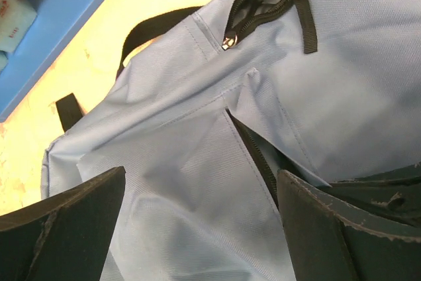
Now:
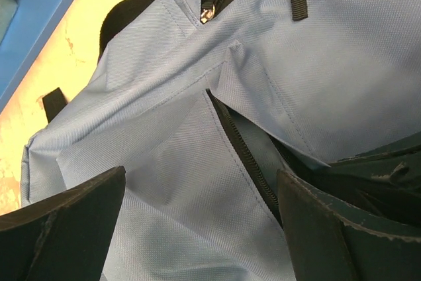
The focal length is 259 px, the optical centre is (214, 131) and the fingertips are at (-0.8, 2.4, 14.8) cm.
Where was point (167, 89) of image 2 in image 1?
[187, 106]
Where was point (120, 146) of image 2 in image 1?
[144, 155]
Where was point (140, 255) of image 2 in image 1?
[161, 258]
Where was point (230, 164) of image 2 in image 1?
[251, 179]
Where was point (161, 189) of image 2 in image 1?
[184, 197]
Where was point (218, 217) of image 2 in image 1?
[236, 225]
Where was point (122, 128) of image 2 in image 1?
[146, 138]
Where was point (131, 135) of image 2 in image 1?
[154, 146]
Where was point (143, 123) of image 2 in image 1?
[166, 135]
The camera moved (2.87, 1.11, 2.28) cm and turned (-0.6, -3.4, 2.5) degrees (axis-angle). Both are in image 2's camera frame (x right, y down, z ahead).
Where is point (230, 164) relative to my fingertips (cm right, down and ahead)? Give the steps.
Match in image 1: (251, 179)
Lens distortion: small
Without the rotation = (251, 179) rotated by (0.6, 3.4, -2.5) degrees = (269, 175)
Shift in x = 269 - 230 = 39 px
Pixels from centre = 269 - 214 = 55 px
Depth = (focal length * move right - pixels from centre * move ahead) / shift = (259 * 2.87 - 55 * 2.28) / 39 = (743.33 - 125.4) / 39 = 617.93 / 39 = 15.8 cm
Right of the camera = (x - centre x) * depth / focal length = (230 - 214) * 15.8 / 259 = 1.0 cm
Down from the camera = (y - centre y) * depth / focal length = (164 - 131) * 15.8 / 259 = 2.0 cm
Offset = (right, down, depth) - fingertips = (1.0, 2.0, 15.8) - (-0.8, 2.4, 14.8) = (1.8, -0.4, 1.0) cm
If I closed now, would that point be between the fingertips? maybe
